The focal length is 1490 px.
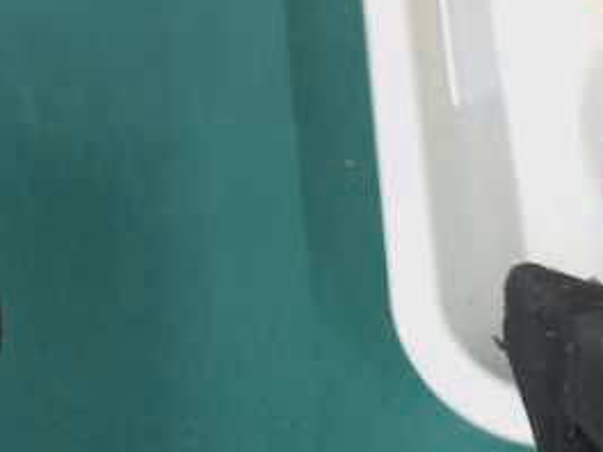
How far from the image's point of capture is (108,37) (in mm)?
360

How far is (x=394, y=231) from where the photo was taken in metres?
0.301

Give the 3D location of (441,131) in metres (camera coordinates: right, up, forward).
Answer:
(0.034, 0.023, 0.356)

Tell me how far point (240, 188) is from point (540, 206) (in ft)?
0.232

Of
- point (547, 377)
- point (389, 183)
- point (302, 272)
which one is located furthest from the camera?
point (302, 272)

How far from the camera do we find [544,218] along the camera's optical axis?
1.150ft

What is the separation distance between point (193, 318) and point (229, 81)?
0.063 m

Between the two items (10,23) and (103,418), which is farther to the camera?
(10,23)

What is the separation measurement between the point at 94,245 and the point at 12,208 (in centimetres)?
2.1

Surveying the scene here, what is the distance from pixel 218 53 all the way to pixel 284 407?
0.303ft

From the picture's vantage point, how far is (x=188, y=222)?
339mm

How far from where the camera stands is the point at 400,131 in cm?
31.0

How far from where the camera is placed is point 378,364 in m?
0.328

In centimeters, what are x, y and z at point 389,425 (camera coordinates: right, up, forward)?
(1.9, -4.3, 32.2)

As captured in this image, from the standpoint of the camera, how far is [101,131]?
348 mm

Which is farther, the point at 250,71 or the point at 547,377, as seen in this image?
the point at 250,71

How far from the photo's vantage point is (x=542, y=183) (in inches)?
13.97

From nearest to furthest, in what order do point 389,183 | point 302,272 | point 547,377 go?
point 547,377 → point 389,183 → point 302,272

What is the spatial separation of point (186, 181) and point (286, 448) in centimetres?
6.8

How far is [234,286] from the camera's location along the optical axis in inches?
13.12

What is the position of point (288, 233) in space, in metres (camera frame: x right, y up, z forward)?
(-0.003, -0.002, 0.341)

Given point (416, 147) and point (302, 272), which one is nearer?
point (416, 147)

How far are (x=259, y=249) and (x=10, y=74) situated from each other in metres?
0.074
